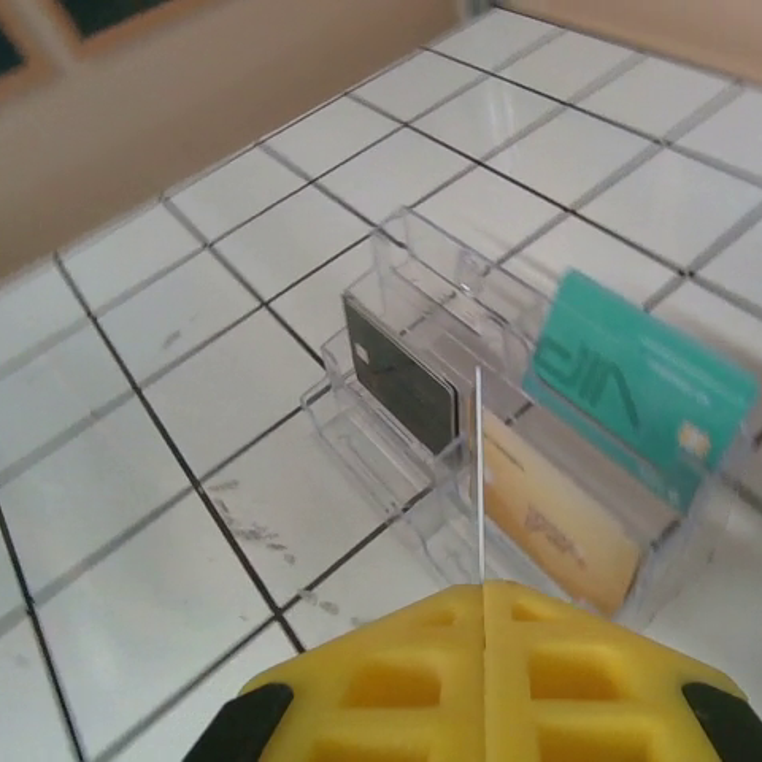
Operator: Suppose a calibration error shifted a marker from the black card at (419, 397) to the teal card at (642, 389). In which direction is the shift, left or right?
Robot: Right.
Operator: Starting at the teal card at (642, 389) and applying the offset to the black card at (419, 397) twice, on which side of the black card at (419, 397) do you land, right or left?
Robot: Left.
